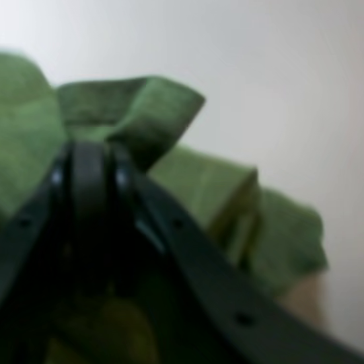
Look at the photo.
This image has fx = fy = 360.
camera range to the spot at (57, 33): 8.7 inches
camera proximity the spot at (348, 224) vs the spot at (218, 286): the spot at (218, 286)
point-to-point distance the spot at (348, 224)–the spot at (247, 144): 3.1 inches
the spot at (328, 100) z distance from camera: 10.5 inches
the spot at (347, 268) depth (from camera): 9.5 inches
depth at the spot at (247, 144): 9.5 inches
